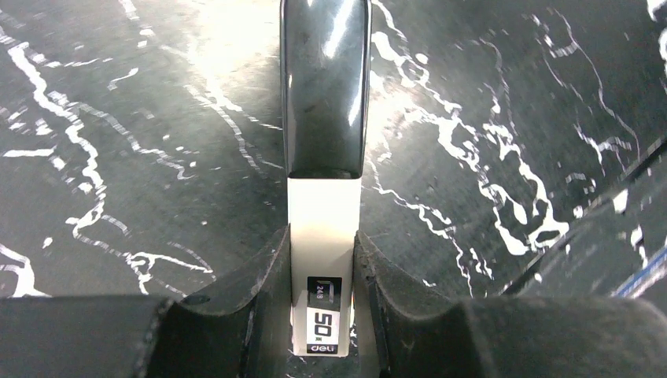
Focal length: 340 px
(1) the depth at the stapler at pixel 324,94?
Options: 0.054 meters | 0.196 meters | 0.103 meters | 0.028 meters
Solution: 0.103 meters
(2) Compare the spot at 626,217 with the spot at 121,84: which one is closer to the camera?
Options: the spot at 121,84 | the spot at 626,217
Solution: the spot at 121,84
(3) how far away is the spot at 499,142 from the stapler at pixel 324,94
Options: 0.233 meters | 0.418 meters | 0.072 meters | 0.130 meters
Solution: 0.130 meters
(4) Compute the depth of the spot at 550,34 in camera coordinates.
Options: 0.179 meters | 0.334 meters
Solution: 0.179 meters
(5) How far is the spot at 626,217 away from the spot at 229,20?
Options: 0.267 meters | 0.393 meters
Solution: 0.267 meters
